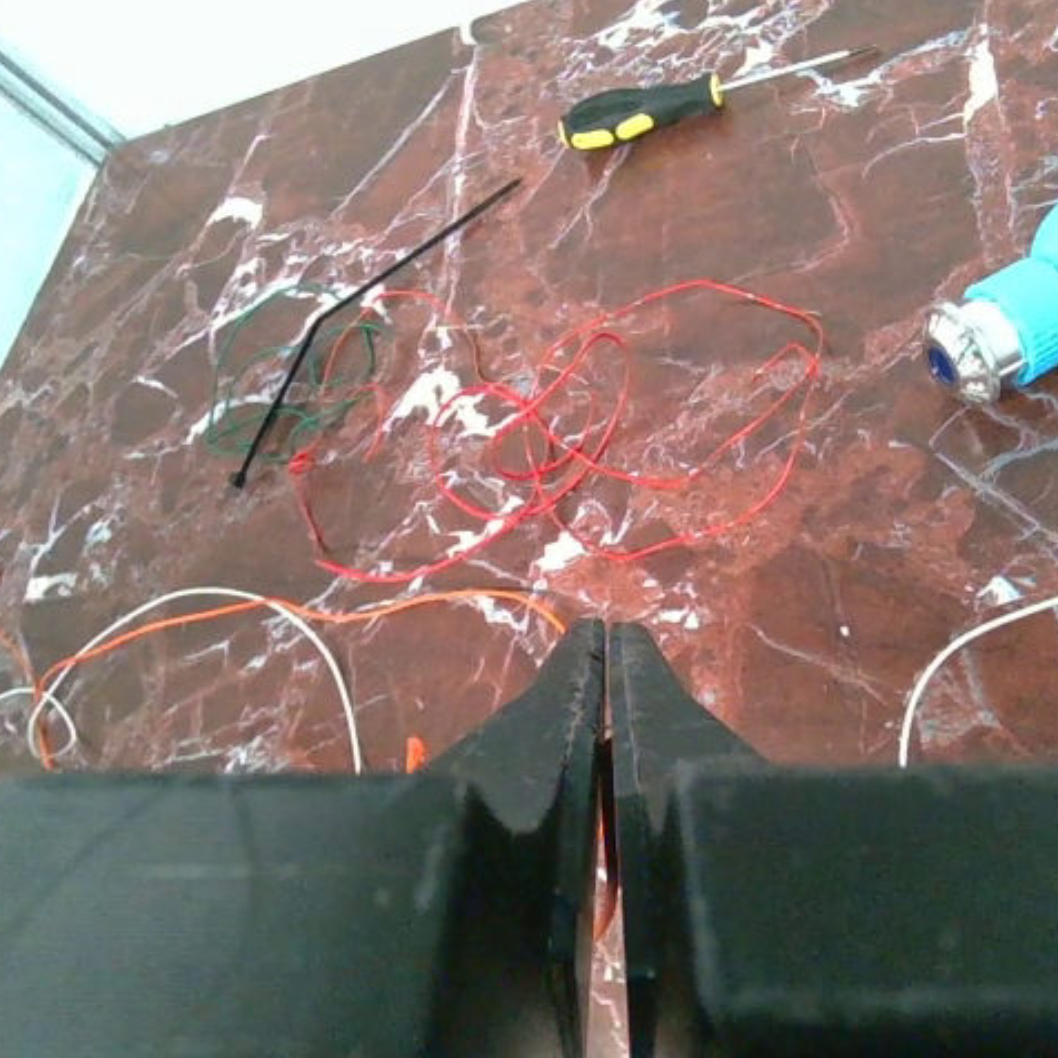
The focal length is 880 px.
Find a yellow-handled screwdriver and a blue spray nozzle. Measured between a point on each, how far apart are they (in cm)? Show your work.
Yellow-handled screwdriver: pixel (654, 114), depth ≈ 42.7 cm
Blue spray nozzle: pixel (1054, 303), depth ≈ 27.6 cm
Difference across the image ≈ 17.9 cm
Depth difference = 42.7 - 27.6 = 15.1 cm
Distance = √(difference across the image² + depth difference²) = √(17.9² + 15.1²) = 23.4 cm
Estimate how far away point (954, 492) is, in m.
0.299
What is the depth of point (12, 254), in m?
0.750
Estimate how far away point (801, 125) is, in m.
0.398
